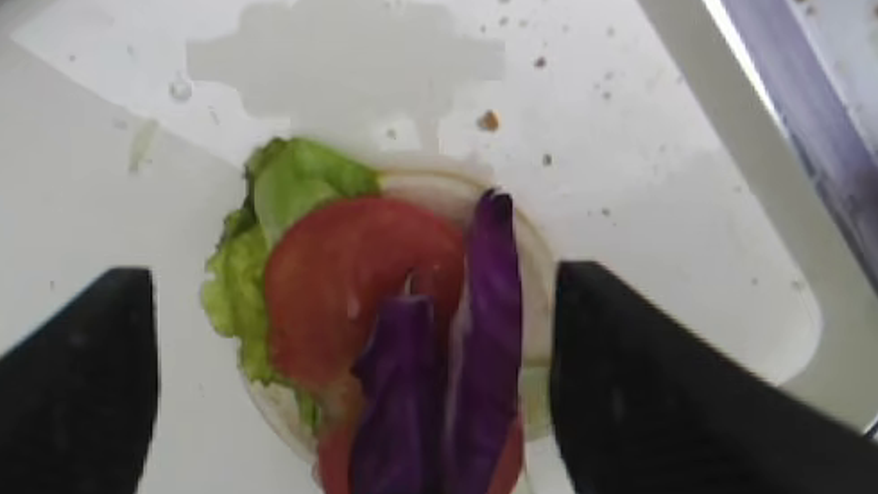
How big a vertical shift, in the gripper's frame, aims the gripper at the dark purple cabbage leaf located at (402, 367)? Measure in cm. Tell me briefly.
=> Looks like 6.1 centimeters down.
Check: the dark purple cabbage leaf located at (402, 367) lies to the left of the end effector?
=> No
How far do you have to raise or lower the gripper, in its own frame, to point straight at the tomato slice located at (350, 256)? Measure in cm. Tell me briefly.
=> Go 4.0 centimeters down.
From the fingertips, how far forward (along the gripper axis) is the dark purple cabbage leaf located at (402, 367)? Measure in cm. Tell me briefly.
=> It's 7.2 centimeters.
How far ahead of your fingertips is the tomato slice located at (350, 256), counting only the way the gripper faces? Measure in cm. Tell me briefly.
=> That'd be 8.8 centimeters.
